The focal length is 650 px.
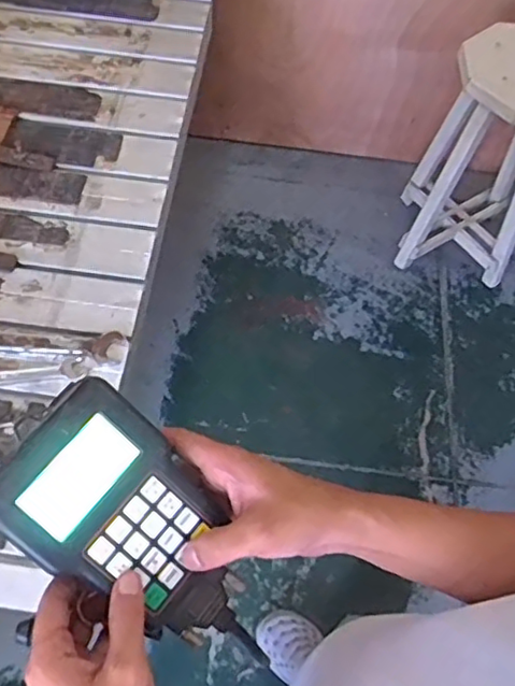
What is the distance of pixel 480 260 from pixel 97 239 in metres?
1.283

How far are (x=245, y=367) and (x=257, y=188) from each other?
599 millimetres

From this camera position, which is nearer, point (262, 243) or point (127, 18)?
point (127, 18)

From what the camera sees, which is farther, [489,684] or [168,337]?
[168,337]

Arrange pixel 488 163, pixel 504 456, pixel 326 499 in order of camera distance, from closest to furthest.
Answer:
1. pixel 326 499
2. pixel 504 456
3. pixel 488 163

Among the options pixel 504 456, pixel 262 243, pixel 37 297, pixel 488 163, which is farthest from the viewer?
pixel 488 163

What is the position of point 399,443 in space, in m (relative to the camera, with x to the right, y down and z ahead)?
(0.353, 0.248, 1.668)

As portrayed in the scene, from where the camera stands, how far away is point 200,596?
1.495ft

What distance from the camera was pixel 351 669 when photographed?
0.448 metres

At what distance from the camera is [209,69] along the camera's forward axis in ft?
6.437

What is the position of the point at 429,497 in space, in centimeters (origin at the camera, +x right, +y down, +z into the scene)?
(41.3, 36.8, 162.2)

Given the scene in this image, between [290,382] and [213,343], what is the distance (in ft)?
0.757

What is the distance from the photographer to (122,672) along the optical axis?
0.376 m

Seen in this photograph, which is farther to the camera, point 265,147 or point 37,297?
point 265,147

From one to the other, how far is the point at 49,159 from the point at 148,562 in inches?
31.52

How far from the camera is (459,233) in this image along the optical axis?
1.911m

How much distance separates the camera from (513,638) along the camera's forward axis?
1.211 feet

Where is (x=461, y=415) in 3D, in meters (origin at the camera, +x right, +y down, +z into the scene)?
(0.521, 0.182, 1.714)

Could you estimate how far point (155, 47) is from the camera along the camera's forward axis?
3.933ft

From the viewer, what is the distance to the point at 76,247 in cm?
96.7

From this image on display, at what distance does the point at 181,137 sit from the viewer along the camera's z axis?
3.624ft

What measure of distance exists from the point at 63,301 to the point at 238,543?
1.952ft

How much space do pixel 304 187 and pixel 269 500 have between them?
1692mm
